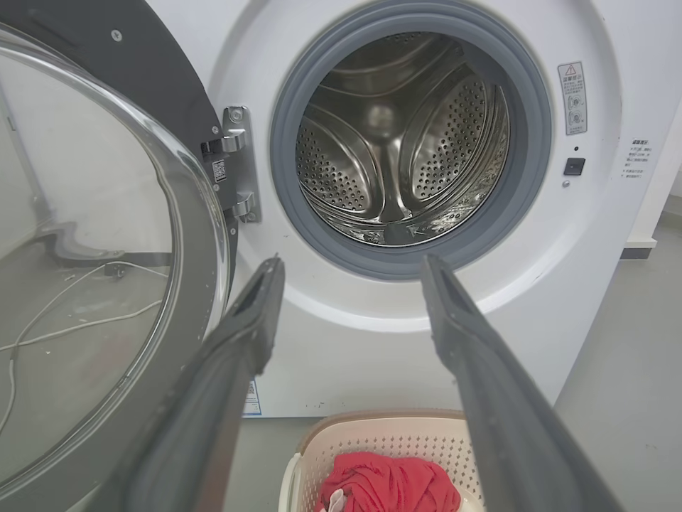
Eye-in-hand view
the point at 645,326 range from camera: 86 cm
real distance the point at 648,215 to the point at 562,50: 109 cm
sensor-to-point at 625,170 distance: 40 cm
